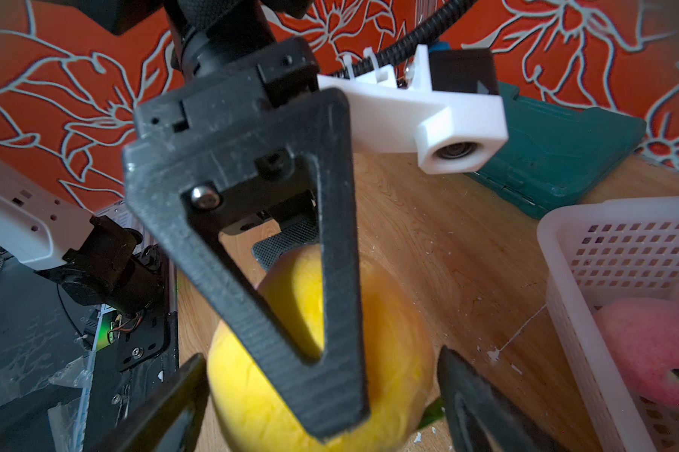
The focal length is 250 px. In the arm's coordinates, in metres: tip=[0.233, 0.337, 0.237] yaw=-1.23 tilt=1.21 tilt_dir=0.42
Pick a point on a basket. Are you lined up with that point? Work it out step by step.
Basket: at (616, 248)
Going straight down, the gripper lands at: (325, 365)
Error right in the image: about 0.259 m
Error up in the image: about 0.123 m
Image right, in the arm's axes = (cos(yaw), sin(yaw)) = (cos(-1.23), sin(-1.23)) = (0.334, -0.942)
Image up, in the arm's axes = (-sin(yaw), cos(yaw)) = (0.942, 0.334)
Move = error right * image right + error up * image up = 0.259 * (0.334, -0.942) + 0.123 * (0.942, 0.334) = (0.202, -0.203) m
Goal = tip + move = (0.233, 0.337) + (0.202, -0.203) = (0.435, 0.134) m
Length of the move = sqrt(0.202^2 + (-0.203)^2) = 0.286 m
Lined up (within 0.02 m)? 0.286 >= 0.02, so no
